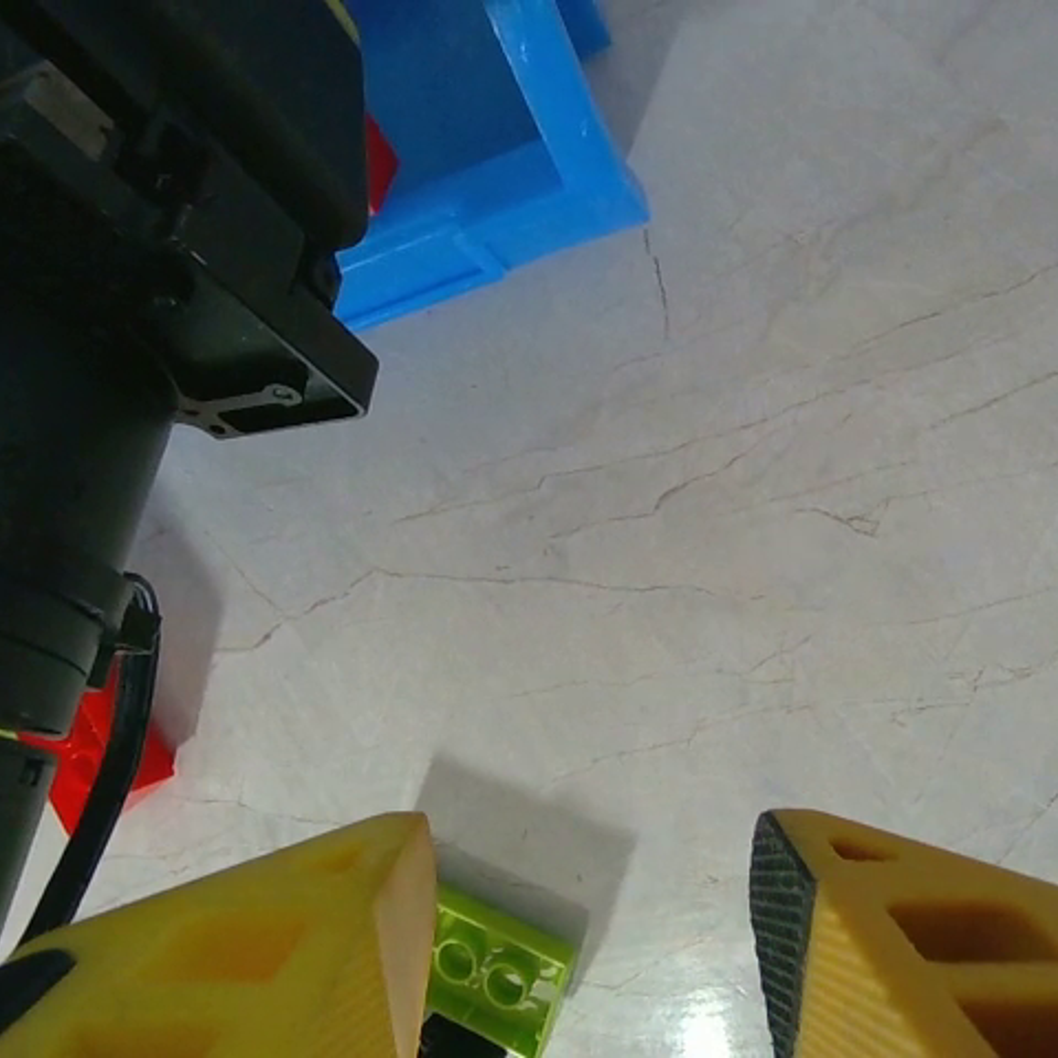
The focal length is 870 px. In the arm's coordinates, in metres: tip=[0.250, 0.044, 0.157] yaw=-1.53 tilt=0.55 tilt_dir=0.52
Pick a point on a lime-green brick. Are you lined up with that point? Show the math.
Lime-green brick: pixel (499, 970)
Spot straight below the gripper: (742, 674)
Gap right in the image ≈ -0.069 m
Gap up in the image ≈ -0.086 m
Image right, in the arm's axes = (cos(yaw), sin(yaw)) = (cos(-1.53), sin(-1.53)) = (0.041, -0.999)
Image up, in the arm's axes = (-sin(yaw), cos(yaw)) = (0.999, 0.041)
Move = gap right × image right + gap up × image up = -0.069 × (0.041, -0.999) + (-0.086) × (0.999, 0.041) = (-0.089, 0.065) m
Goal = tip + move = (0.250, 0.044) + (-0.089, 0.065) = (0.161, 0.109) m
Distance to move = √((-0.089)² + 0.065²) = 0.110 m
Lined up (within 0.02 m)? 0.110 ≥ 0.02, so no
